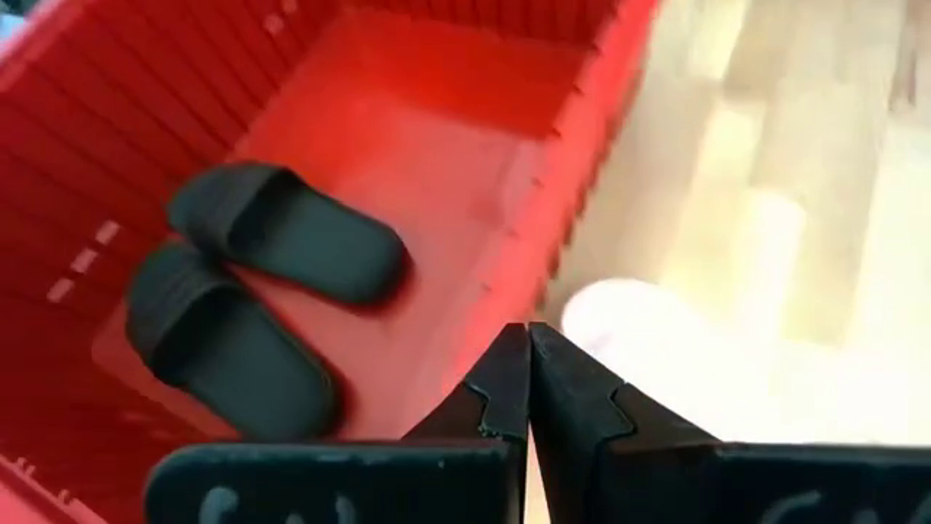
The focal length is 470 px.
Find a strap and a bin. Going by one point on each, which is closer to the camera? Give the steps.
Strap: at (179, 277), depth ≈ 40.3 cm
Bin: at (434, 104), depth ≈ 53.3 cm
Compare the depths: 40.3 < 53.3
Answer: strap
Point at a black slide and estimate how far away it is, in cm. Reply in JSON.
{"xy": [214, 347], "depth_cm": 40.4}
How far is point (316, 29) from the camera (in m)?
0.61
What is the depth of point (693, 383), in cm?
31.1
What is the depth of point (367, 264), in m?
0.41
